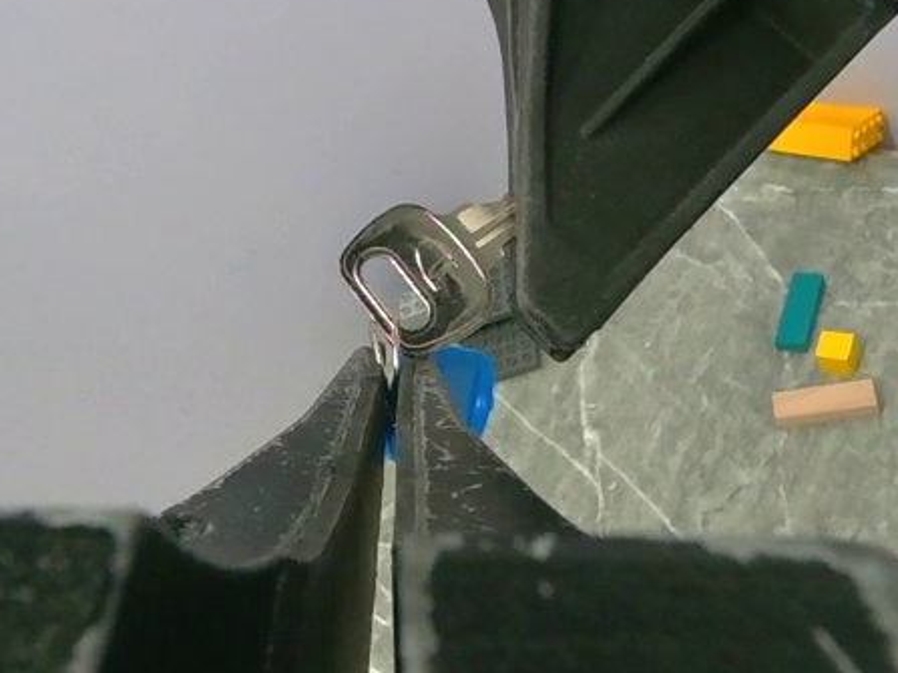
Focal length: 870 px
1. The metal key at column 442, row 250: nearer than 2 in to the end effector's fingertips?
Yes
